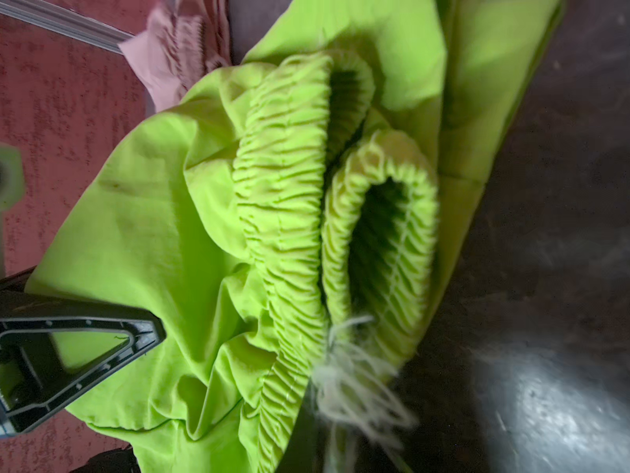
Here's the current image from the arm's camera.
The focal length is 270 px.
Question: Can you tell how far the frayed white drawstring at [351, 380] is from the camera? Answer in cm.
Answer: 7.8

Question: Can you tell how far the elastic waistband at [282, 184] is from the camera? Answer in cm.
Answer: 8.5

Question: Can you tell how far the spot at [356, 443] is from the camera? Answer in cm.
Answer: 6.2

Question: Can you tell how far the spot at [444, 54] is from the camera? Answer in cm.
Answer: 8.7

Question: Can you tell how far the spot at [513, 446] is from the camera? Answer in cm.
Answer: 11.0

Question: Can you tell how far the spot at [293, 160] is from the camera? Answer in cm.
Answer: 8.2

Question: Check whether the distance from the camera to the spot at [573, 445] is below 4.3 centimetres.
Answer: no

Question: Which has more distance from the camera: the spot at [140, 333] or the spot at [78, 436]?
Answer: spot at [78, 436]

